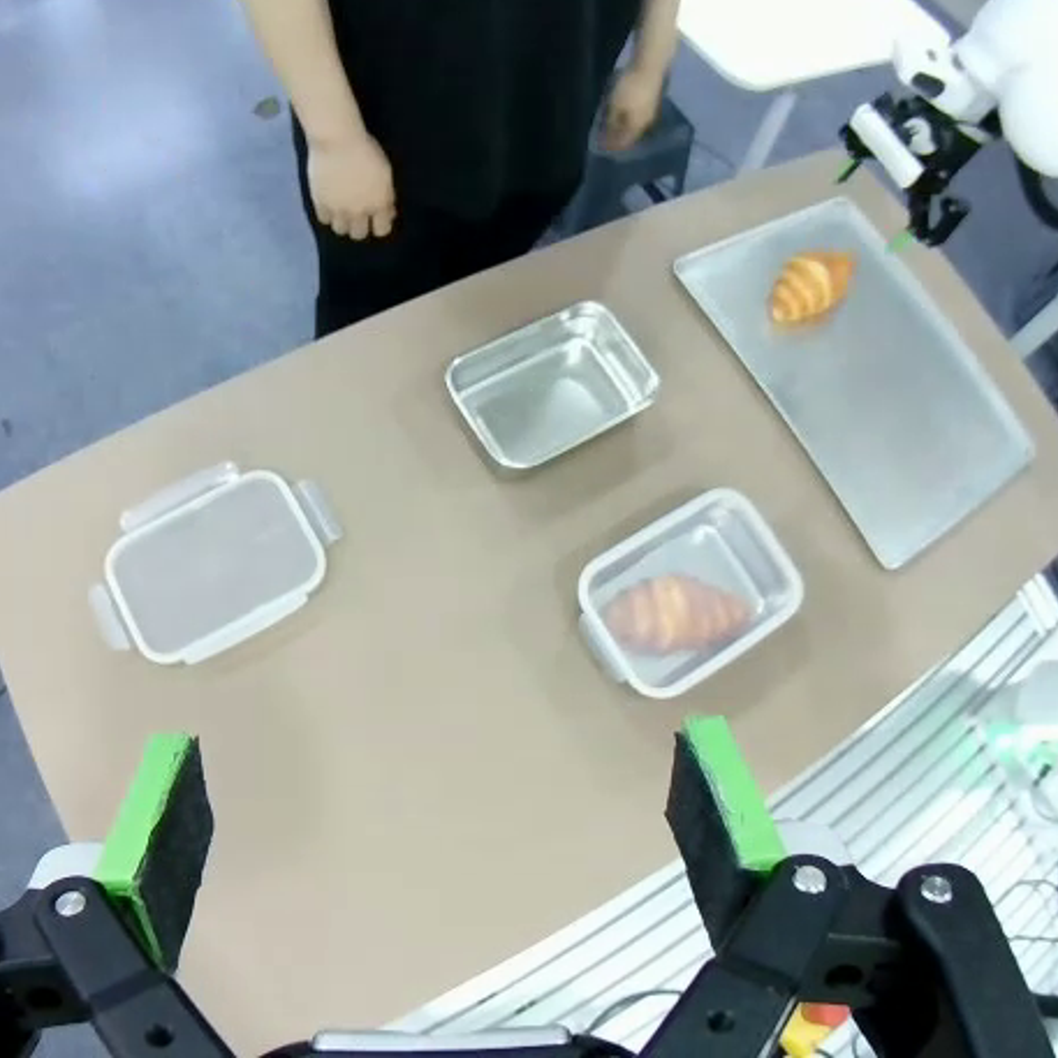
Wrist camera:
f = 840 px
Roughly how far is the lid @ (216, 559) from the container @ (714, 538) in the actual scene in centimetres?
46.5

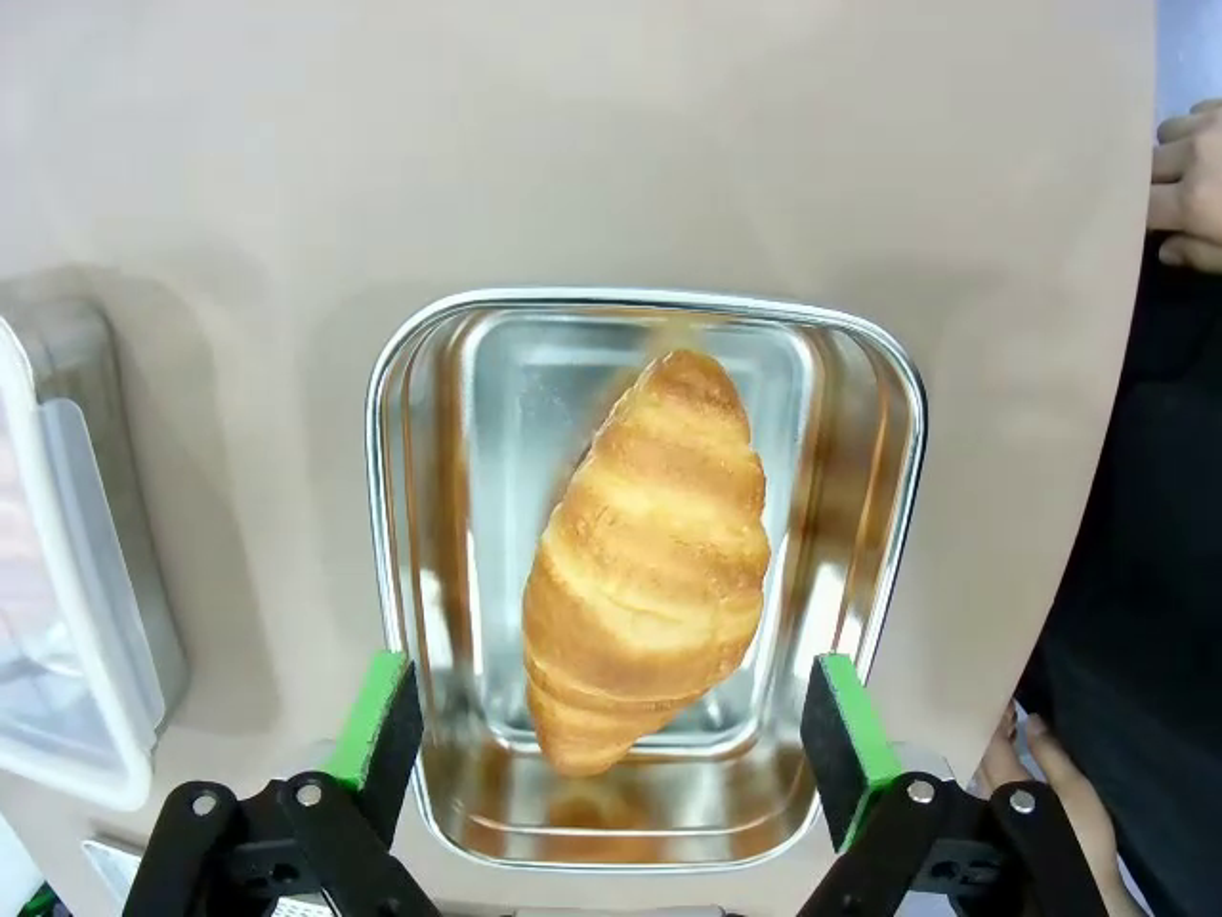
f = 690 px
Roughly how far is the bread @ (642, 600) from the shiny rounded-rectangle metal container @ (493, 386) in the actual scene in centimetres?
7.6

